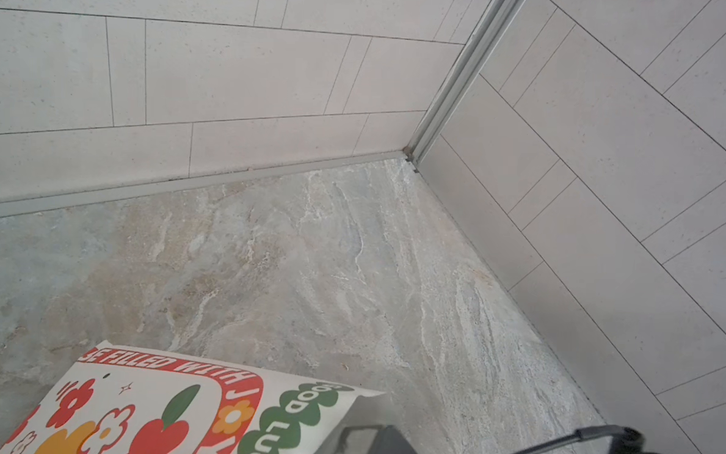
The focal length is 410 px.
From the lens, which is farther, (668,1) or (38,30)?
(668,1)

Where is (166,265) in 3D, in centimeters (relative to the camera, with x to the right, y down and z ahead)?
(-23.9, 4.4, 47.0)

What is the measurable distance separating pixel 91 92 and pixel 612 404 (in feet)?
2.756

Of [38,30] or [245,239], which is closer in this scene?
[38,30]

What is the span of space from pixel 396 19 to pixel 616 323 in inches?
21.07

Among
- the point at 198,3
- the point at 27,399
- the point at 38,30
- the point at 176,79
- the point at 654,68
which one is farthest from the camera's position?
the point at 654,68

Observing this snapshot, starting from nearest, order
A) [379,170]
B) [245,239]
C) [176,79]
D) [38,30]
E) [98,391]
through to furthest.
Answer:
[98,391]
[38,30]
[176,79]
[245,239]
[379,170]

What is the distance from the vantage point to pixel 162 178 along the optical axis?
56.9 centimetres

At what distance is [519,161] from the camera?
733 mm

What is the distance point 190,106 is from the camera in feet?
1.709

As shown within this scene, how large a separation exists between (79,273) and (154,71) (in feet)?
0.748

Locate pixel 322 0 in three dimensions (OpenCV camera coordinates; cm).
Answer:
(-5.4, -25.5, 52.7)

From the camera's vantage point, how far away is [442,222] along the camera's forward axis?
74.7 centimetres

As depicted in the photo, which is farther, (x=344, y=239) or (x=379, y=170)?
(x=379, y=170)

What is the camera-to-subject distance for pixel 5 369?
336mm

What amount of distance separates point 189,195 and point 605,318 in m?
0.648

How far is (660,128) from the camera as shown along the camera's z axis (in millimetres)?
592

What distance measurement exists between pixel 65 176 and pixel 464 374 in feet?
1.864

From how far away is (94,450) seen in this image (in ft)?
0.626

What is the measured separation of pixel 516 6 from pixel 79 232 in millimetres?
692

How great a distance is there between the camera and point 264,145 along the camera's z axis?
2.109ft

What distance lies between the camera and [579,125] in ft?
2.161

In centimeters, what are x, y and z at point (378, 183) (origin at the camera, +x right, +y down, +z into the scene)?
(2.3, -6.8, 74.3)
